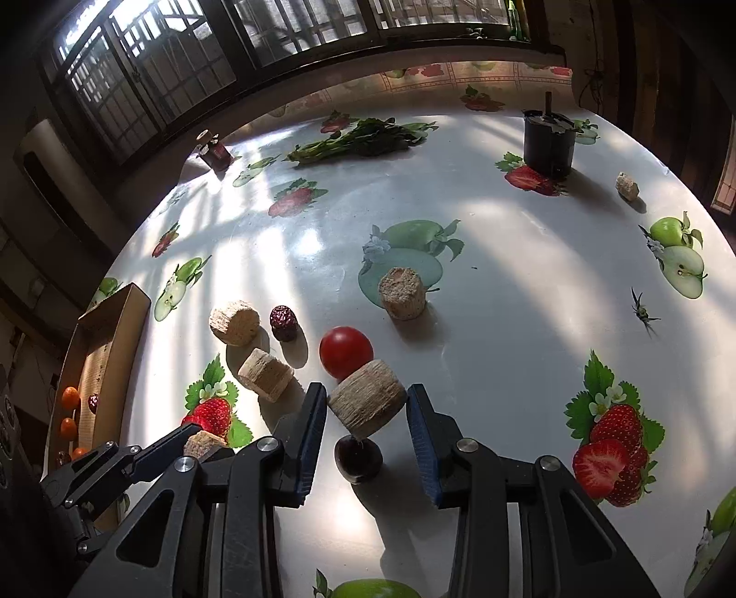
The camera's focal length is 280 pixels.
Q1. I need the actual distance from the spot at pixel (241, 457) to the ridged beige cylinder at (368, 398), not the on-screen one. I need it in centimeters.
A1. 5.5 centimeters.

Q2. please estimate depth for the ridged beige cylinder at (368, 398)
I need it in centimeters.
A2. 10.8 centimeters.

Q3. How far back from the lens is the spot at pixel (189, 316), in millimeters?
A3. 244 millimeters.

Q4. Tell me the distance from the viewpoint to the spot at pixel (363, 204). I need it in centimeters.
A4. 25.7 centimeters.

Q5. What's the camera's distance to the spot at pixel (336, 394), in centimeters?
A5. 11.2 centimeters.

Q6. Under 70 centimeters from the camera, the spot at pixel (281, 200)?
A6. Yes.

